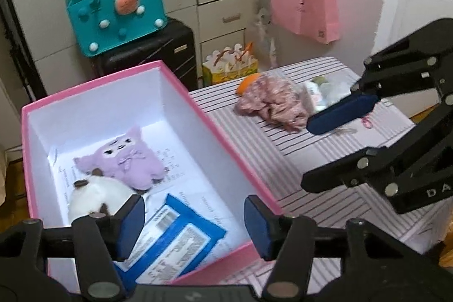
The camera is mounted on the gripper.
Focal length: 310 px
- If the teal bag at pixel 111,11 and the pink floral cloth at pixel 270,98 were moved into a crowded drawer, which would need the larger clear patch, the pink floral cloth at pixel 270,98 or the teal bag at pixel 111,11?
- the teal bag
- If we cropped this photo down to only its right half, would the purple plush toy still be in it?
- no
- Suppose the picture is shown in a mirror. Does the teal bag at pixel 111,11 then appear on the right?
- yes
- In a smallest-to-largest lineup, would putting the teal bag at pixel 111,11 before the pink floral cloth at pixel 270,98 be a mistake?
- yes
